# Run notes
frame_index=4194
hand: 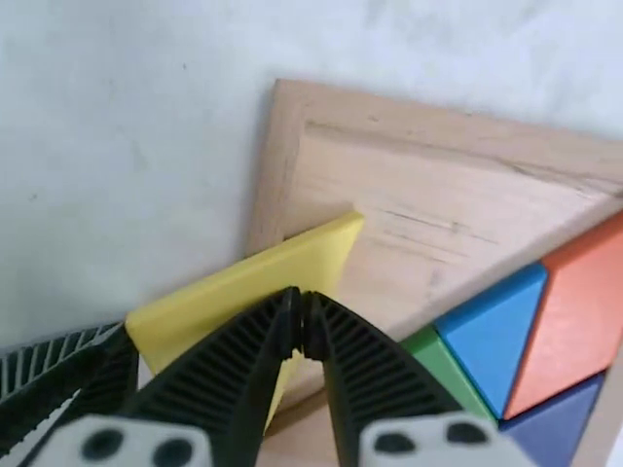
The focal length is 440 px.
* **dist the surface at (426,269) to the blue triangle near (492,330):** 1.0 inches.
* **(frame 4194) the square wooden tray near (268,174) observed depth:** 4.7 inches.
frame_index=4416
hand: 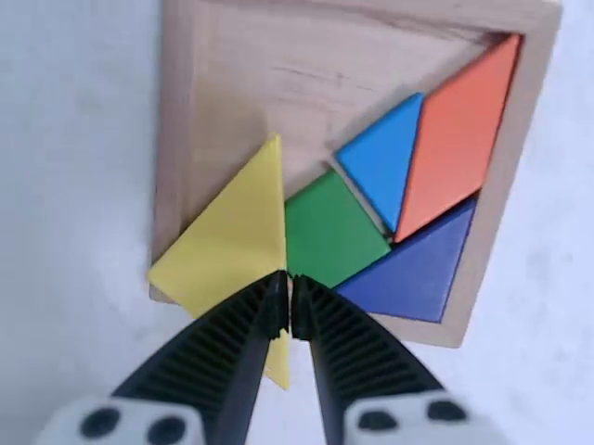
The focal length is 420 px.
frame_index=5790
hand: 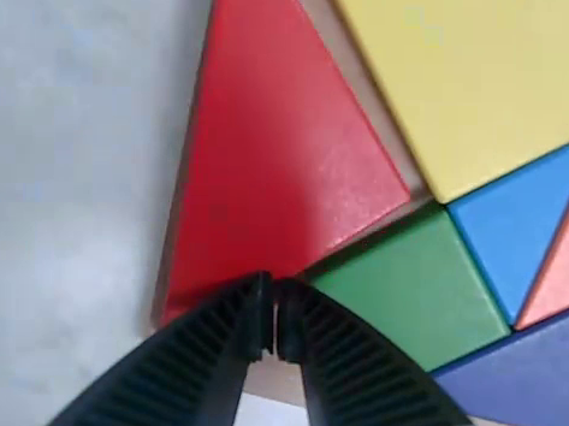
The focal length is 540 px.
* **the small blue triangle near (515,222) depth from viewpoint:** 4.5 inches.
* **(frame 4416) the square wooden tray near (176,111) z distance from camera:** 5.4 inches.
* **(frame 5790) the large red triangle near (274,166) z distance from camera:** 4.5 inches.
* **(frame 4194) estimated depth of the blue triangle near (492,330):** 4.9 inches.
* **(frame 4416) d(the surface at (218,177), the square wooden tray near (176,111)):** 1.0 inches.
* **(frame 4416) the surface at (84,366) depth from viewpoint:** 6.7 inches.
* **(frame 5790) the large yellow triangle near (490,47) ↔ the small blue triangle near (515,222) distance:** 1.5 inches.
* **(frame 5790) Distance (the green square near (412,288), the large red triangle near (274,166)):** 1.6 inches.
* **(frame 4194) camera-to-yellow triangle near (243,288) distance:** 4.7 inches.
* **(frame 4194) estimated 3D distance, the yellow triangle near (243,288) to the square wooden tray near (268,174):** 1.2 inches.
